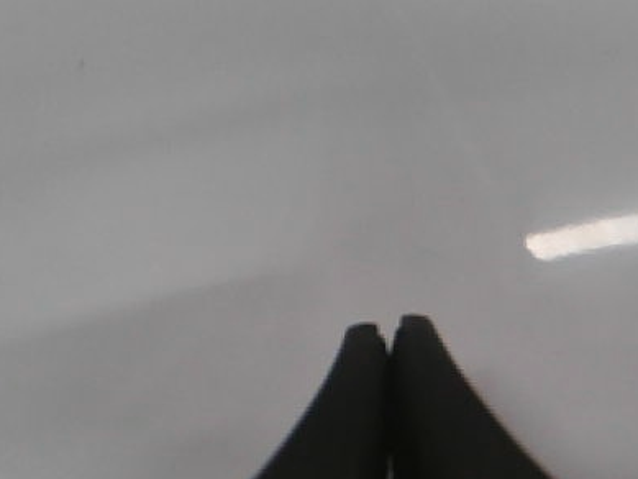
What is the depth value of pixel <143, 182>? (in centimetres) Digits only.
17.3
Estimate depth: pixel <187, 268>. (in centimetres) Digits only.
17.3
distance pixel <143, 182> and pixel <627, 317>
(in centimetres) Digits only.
10.2
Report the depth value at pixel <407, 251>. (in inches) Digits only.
6.4
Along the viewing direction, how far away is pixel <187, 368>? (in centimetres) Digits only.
17.5
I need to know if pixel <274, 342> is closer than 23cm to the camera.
Yes
